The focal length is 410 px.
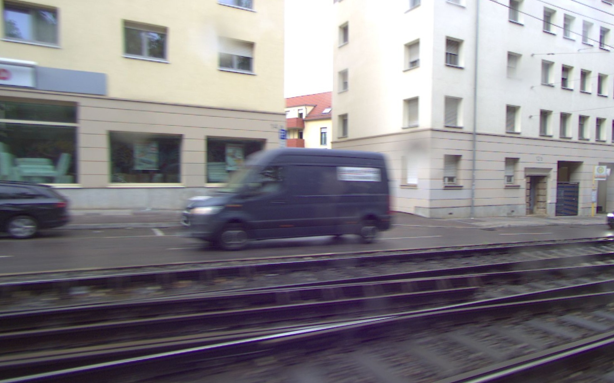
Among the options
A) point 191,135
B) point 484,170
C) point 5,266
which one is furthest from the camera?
point 484,170

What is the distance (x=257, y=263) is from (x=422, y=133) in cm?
1572

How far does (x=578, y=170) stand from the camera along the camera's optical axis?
26.5m

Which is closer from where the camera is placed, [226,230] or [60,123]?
[226,230]

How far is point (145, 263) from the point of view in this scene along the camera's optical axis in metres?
7.14

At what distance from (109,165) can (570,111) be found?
2679 centimetres

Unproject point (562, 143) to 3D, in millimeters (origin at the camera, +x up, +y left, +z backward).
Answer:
(3018, -16510, -25345)

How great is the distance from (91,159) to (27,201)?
5204 millimetres

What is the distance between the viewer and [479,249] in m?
9.75

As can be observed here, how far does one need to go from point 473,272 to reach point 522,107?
20496 millimetres

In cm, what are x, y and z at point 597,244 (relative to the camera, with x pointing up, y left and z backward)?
(-153, -859, -1150)

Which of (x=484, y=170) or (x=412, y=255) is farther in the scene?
(x=484, y=170)

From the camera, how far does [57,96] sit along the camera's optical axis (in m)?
16.3

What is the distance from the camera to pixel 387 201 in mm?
12015

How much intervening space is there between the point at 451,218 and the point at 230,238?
11986mm

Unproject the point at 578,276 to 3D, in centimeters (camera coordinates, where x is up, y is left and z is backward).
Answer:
(-152, -505, -726)

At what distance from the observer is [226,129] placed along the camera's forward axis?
61.5 feet

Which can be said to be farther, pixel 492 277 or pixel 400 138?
pixel 400 138

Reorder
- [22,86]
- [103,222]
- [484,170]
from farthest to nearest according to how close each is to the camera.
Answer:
[484,170]
[22,86]
[103,222]

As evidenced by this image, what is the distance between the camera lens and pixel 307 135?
187 ft

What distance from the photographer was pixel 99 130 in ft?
54.4

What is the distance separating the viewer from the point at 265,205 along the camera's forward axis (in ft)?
34.0

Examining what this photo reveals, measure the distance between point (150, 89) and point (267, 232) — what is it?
1017cm
